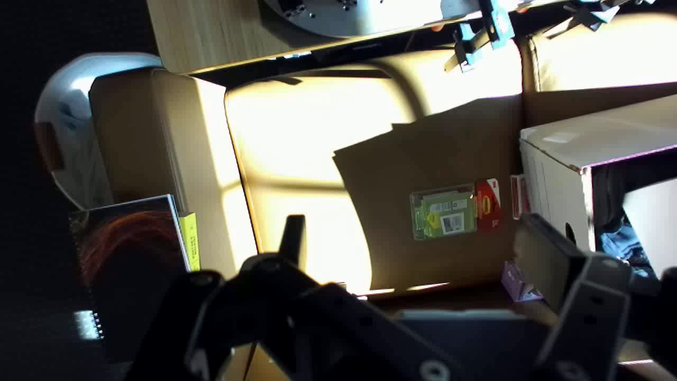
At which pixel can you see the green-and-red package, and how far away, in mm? (449,212), 742 millimeters
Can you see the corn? no
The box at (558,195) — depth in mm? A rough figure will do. 581 millimeters
